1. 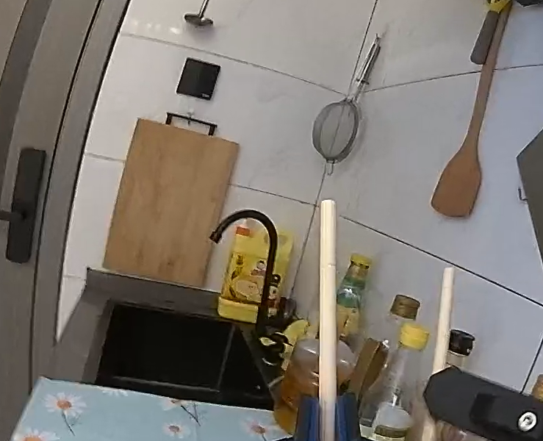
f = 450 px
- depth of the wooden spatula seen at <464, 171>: 60.6 cm
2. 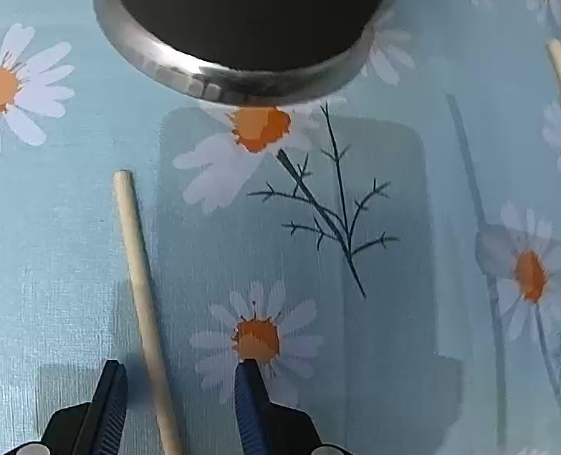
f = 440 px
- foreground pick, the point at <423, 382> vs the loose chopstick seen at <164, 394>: the loose chopstick seen at <164, 394>
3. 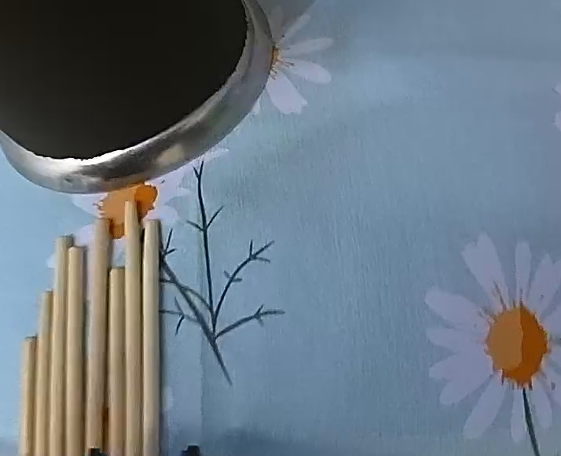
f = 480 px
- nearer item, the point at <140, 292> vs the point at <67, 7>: the point at <67, 7>
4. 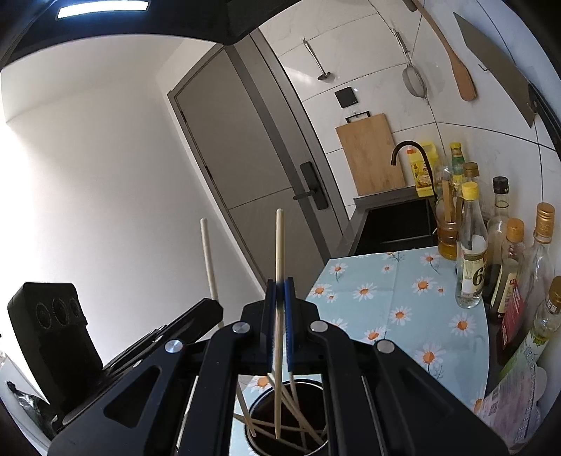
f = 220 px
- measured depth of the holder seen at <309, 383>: 19.5 cm
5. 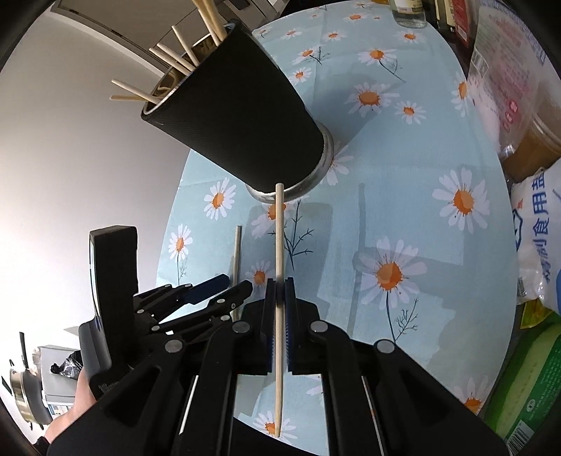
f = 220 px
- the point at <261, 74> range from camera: 11.7 cm
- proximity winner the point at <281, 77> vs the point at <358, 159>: the point at <281, 77>
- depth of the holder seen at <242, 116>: 13.1 cm
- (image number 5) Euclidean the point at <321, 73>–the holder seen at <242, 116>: 22.2 cm
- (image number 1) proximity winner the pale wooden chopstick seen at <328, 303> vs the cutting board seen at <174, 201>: the pale wooden chopstick
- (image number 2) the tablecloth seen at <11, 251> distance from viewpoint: 12.0 cm
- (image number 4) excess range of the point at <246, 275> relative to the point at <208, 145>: 43.2 cm
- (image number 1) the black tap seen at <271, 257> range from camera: 101.1 cm
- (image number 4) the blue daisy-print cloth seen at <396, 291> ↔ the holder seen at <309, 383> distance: 36.6 cm
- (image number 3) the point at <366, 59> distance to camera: 17.4 cm
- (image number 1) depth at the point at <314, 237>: 116.0 cm
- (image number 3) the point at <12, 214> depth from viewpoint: 16.5 cm
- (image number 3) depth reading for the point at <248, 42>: 17.0 cm
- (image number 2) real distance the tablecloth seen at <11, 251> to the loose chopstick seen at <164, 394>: 6.6 cm
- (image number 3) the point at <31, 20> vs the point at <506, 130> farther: the point at <506, 130>
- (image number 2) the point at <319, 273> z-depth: 14.7 cm
